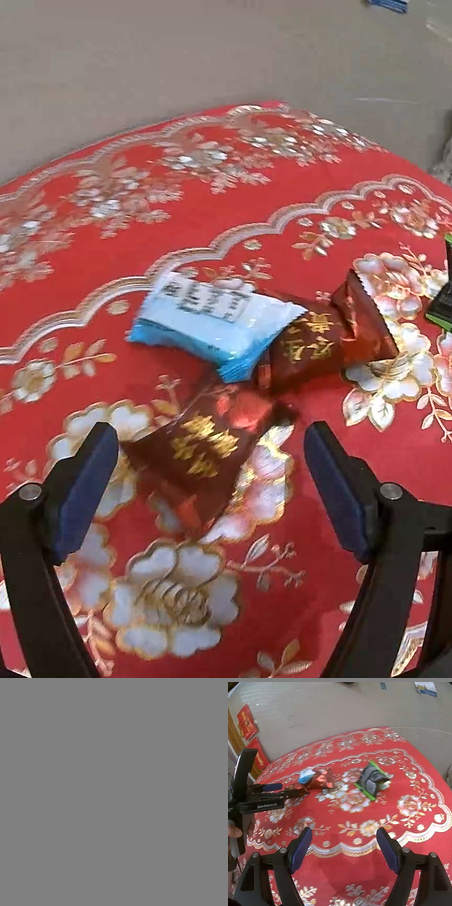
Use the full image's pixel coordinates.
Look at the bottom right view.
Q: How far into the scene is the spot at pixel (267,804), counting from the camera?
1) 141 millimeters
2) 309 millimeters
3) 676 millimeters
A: 1) 141 millimeters
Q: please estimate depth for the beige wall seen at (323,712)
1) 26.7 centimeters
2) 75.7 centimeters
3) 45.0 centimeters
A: 3) 45.0 centimeters
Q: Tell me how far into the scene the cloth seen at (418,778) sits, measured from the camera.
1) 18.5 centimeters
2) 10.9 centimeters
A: 1) 18.5 centimeters
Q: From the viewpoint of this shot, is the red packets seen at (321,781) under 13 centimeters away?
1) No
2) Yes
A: 1) No
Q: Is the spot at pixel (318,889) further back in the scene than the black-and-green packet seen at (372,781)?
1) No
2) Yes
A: 1) No
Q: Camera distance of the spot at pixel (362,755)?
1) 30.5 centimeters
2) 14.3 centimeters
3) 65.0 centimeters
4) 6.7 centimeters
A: 1) 30.5 centimeters
